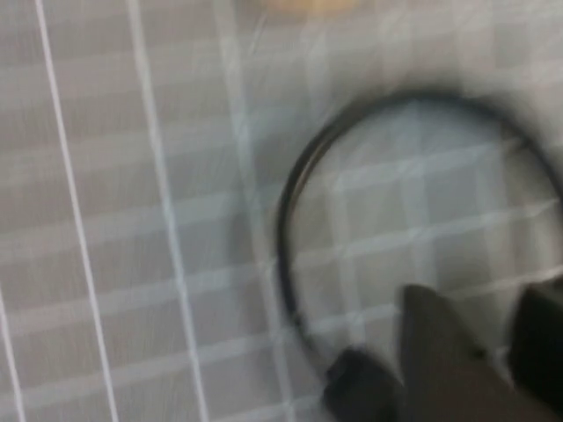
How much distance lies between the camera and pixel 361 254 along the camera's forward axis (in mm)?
329

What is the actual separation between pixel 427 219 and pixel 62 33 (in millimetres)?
256

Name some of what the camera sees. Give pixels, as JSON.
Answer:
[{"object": "band", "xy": [284, 224]}]

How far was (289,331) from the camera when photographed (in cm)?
33.6

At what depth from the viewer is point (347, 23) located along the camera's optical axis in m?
0.344

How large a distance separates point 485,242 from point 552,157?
0.068 meters

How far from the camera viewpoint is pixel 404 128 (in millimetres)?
341

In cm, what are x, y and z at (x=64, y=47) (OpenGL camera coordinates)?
(-13.1, 10.7, -33.5)

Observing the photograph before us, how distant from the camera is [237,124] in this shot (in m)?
0.344

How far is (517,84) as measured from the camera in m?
0.342

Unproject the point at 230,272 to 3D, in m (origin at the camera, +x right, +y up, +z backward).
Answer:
(-0.028, -0.035, -0.337)

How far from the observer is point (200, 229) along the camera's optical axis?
337 millimetres

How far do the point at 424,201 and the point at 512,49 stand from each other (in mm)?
116

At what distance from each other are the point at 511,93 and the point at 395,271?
0.135 m

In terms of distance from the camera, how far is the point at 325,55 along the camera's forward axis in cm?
34.5
